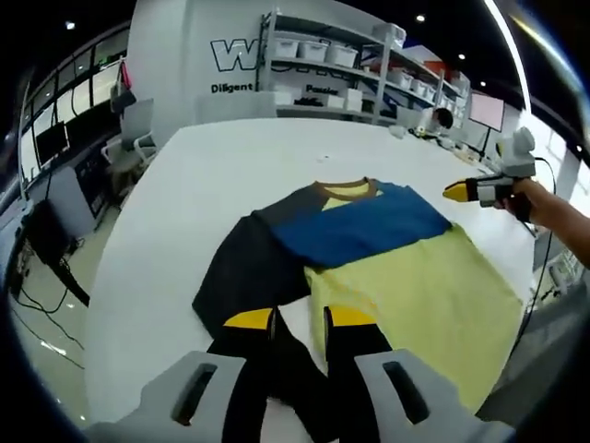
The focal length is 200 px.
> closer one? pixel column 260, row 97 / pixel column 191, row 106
pixel column 260, row 97
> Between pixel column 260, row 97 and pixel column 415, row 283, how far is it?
110.9 centimeters
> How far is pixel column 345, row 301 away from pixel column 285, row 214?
15.0 centimeters
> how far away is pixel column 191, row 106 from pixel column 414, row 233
249.8 centimeters
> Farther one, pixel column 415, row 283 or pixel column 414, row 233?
pixel column 414, row 233
